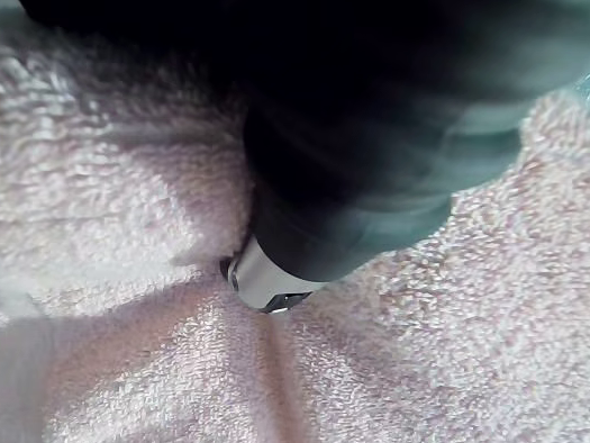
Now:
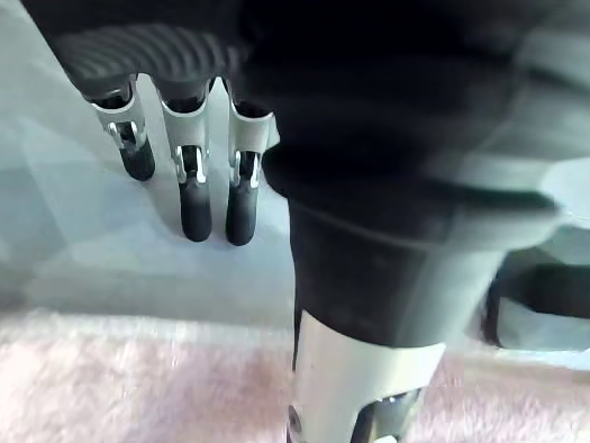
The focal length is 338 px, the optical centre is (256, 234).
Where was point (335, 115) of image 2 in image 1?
on the gripper
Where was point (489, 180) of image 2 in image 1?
moved
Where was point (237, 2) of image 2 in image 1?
on the gripper
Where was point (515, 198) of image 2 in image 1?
on the gripper
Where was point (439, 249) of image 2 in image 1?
moved
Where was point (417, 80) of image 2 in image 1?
on the gripper
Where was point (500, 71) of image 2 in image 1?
on the gripper
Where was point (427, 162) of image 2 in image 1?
on the gripper
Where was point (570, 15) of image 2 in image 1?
on the gripper
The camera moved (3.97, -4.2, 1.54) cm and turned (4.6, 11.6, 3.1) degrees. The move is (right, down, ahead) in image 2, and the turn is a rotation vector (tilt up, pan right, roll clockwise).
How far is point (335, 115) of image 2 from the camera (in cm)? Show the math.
In image 1: it moves with the camera, so can't triangulate
Estimated depth ≈ 4.5 cm
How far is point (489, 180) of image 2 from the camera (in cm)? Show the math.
In image 1: it moved, so can't triangulate
Estimated depth ≈ 4.4 cm
